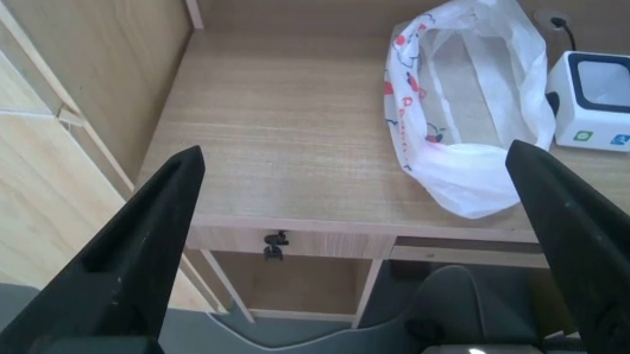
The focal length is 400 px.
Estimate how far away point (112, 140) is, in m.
0.460
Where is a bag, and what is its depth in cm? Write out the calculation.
Position in the image: (460, 95)
Edges: (384, 116), (545, 96)
Apparent span = sqrt((545 - 384)^2 + (116 - 96)^2) = 162 px
Physical span: about 20.1 cm
Depth = focal length * physical span / apparent span = 400 * 20.1 / 162 = 49.6 cm
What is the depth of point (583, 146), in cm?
49.1
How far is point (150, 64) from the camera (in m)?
0.523
